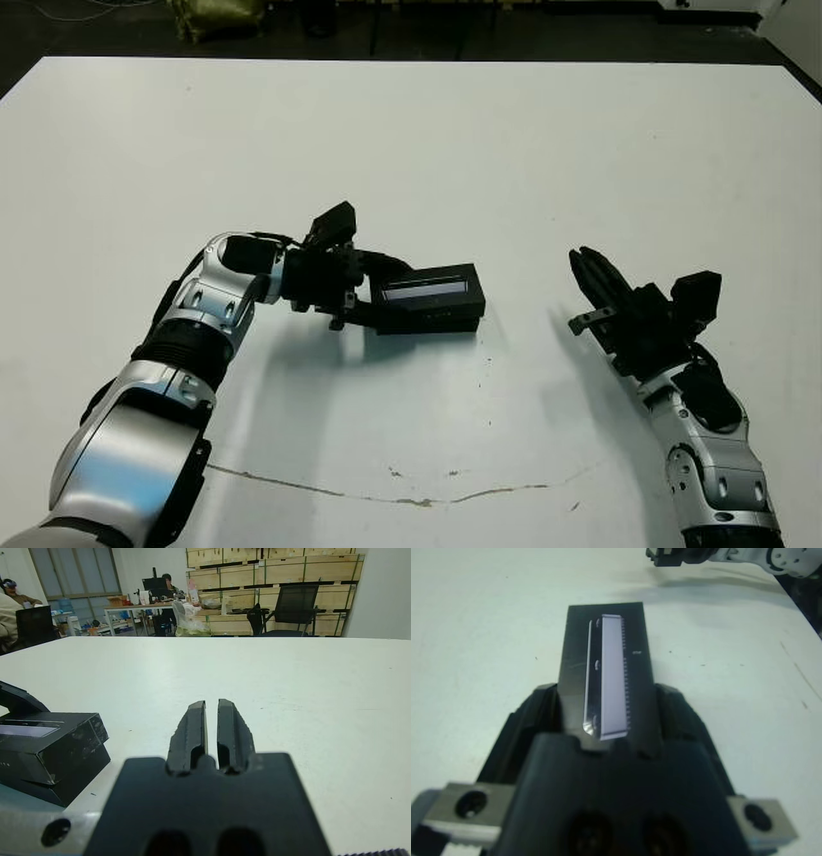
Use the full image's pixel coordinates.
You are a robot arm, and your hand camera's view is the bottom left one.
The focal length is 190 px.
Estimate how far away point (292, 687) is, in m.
0.281
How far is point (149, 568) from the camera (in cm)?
378.4
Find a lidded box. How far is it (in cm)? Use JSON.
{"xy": [54, 753], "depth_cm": 12.2}
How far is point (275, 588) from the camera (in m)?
2.224
